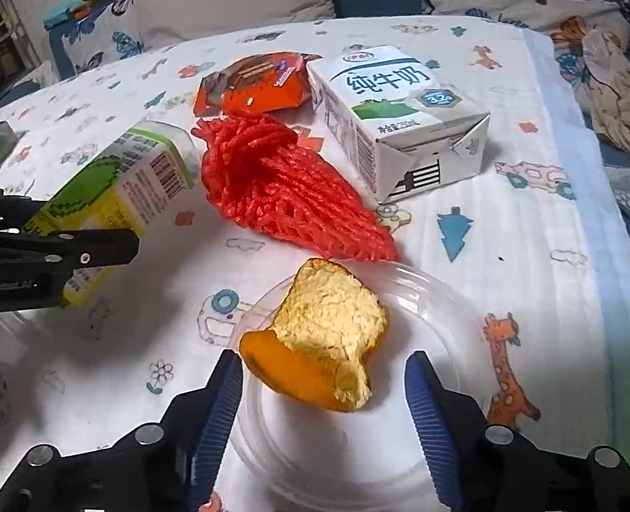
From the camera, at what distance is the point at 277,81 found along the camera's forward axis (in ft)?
0.827

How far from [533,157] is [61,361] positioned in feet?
0.952

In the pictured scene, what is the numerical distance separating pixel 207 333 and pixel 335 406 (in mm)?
73

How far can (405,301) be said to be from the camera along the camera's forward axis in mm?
158

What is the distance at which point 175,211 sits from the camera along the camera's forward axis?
0.727 ft

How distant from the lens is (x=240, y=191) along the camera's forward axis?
0.564 feet

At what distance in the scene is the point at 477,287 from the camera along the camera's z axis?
0.155m

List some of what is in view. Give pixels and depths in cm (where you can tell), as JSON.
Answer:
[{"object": "clear plastic dish", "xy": [439, 309]}, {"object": "orange peel", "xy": [320, 337], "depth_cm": 13.3}]

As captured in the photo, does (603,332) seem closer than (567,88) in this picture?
Yes

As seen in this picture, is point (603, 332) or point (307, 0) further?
point (307, 0)

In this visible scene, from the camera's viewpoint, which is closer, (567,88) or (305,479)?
(305,479)

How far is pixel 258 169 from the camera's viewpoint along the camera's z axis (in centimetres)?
17.1

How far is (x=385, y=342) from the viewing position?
0.485ft

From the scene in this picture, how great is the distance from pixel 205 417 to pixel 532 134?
0.241 m

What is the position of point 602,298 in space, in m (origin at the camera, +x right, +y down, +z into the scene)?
(0.128, 0.018, 0.137)

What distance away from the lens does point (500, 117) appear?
0.751 ft

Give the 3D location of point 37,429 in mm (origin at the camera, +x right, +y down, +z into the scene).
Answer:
(-141, 87, 144)

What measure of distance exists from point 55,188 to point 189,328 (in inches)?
8.76
